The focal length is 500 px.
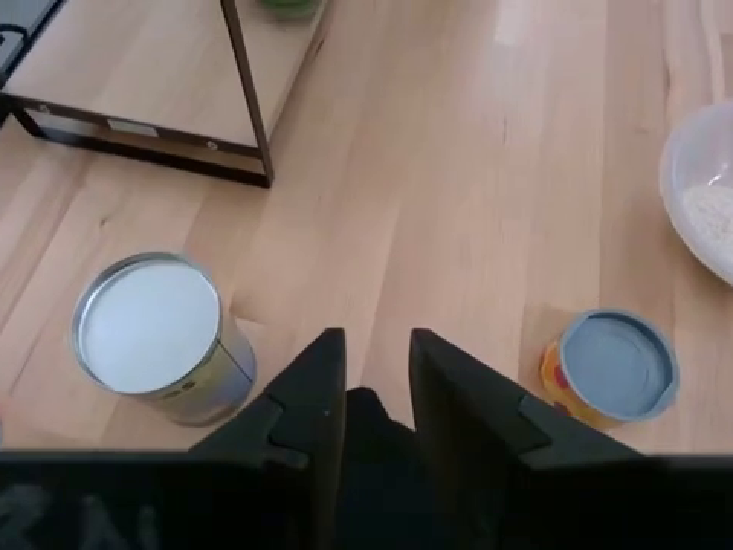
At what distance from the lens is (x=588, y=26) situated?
1.465ft

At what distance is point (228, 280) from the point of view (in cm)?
33.1

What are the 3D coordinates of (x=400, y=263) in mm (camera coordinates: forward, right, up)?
(342, 23, 8)

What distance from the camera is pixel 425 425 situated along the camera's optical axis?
9.6 cm

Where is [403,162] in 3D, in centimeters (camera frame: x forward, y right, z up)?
(37.8, 2.7, 8.4)

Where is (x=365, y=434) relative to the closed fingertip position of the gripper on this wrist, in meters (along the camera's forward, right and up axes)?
(0.150, -0.004, -0.065)

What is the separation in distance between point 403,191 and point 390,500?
0.209 metres

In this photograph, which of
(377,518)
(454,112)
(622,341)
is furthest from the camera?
(454,112)

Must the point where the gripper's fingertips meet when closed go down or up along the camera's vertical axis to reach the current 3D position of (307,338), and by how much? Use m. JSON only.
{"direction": "down", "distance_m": 0.022}

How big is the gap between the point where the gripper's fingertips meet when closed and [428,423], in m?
0.020

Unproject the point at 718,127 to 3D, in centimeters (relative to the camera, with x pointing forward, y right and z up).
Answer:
(35.5, 24.0, 10.1)

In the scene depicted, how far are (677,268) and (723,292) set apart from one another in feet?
0.102

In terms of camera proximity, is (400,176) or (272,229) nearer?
(272,229)

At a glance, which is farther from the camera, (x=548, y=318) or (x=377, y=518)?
(x=548, y=318)

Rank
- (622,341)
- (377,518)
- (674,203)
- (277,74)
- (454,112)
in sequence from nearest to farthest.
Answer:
(377,518) → (622,341) → (674,203) → (277,74) → (454,112)

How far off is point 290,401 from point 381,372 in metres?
0.243

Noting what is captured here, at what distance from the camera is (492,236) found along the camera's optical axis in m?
0.354

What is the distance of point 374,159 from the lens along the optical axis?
377 millimetres

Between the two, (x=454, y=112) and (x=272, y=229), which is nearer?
(x=272, y=229)

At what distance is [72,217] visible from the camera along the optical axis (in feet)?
1.135

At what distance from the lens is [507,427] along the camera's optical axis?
0.067 m

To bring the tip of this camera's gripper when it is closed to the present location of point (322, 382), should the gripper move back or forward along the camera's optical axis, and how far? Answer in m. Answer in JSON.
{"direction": "back", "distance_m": 0.031}

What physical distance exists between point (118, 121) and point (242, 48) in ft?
0.442

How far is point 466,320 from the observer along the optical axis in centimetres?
32.7

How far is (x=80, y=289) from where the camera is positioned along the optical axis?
12.72 inches

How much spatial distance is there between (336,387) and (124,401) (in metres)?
0.266

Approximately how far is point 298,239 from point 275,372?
94 mm
